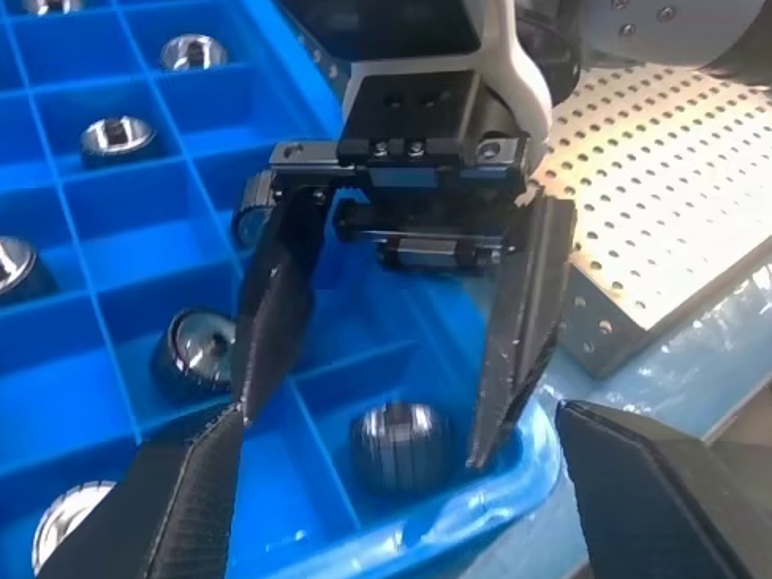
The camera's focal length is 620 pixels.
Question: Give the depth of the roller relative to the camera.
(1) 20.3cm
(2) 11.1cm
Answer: (1) 20.3cm

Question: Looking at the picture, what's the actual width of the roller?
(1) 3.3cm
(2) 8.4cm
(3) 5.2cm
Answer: (1) 3.3cm

